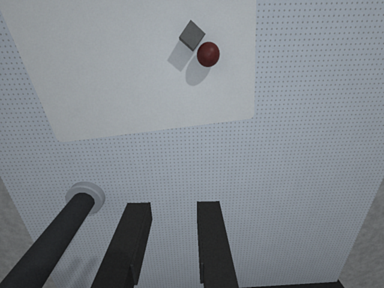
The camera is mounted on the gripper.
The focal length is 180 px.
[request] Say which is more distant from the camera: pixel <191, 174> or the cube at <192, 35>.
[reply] Pixel <191, 174>
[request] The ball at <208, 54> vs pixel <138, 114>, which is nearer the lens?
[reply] The ball at <208, 54>
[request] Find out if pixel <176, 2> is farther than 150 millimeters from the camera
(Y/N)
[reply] Y
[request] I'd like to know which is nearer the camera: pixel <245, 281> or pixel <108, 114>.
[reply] Pixel <108, 114>
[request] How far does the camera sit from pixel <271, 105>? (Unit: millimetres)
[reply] Around 406 millimeters
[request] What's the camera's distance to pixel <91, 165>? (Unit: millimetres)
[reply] Around 446 millimeters
